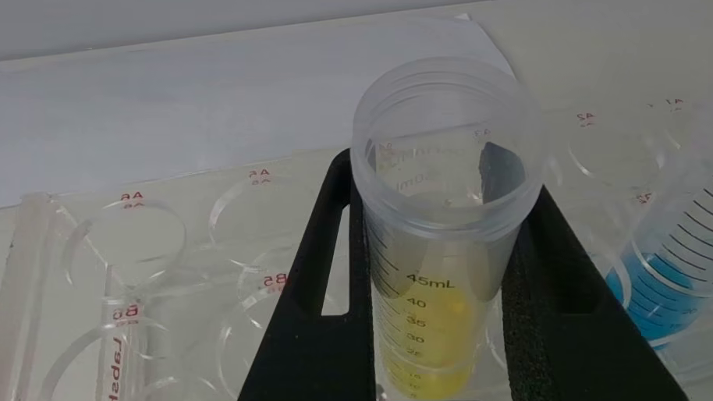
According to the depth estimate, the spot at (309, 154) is 25.3 cm from the camera.
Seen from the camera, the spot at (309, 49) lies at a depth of 30.1 cm.
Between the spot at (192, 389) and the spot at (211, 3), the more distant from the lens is the spot at (211, 3).
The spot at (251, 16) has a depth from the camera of 31.0 cm.
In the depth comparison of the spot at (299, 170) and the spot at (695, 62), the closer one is the spot at (299, 170).
